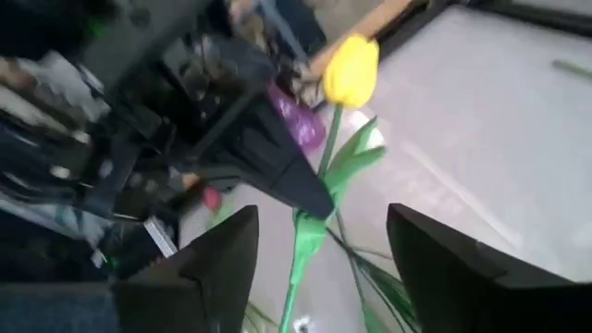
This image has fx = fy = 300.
estimated depth of point column 87, row 245 (centimeters) ... 70.1
distance camera to point column 486, row 142 (centimeters) ... 36.5
point column 176, row 95 distance from lens (centimeters) ... 13.6
